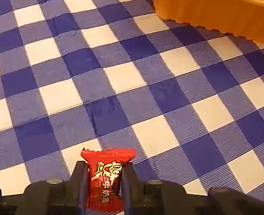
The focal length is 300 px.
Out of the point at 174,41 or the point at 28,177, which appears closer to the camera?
the point at 28,177

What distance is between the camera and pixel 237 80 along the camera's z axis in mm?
261

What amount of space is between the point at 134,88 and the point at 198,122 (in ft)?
0.193

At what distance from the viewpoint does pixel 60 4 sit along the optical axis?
289mm

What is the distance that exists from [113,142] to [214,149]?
7.6 centimetres

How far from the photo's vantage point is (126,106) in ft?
0.758

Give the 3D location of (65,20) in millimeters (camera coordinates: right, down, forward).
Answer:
(-64, -84, 277)

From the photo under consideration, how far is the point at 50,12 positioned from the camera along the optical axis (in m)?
0.280

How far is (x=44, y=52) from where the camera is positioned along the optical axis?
0.251 m

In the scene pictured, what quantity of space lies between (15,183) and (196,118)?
0.471 ft

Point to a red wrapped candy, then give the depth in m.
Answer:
[107, 178], 0.141 m

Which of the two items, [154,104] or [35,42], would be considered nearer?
[154,104]

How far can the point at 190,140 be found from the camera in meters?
0.222

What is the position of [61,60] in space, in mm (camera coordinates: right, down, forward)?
(-60, -40, 248)

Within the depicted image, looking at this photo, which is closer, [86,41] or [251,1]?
[251,1]

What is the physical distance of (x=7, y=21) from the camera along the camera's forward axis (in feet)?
0.883

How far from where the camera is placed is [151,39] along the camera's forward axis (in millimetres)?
274

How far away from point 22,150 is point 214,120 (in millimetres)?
149
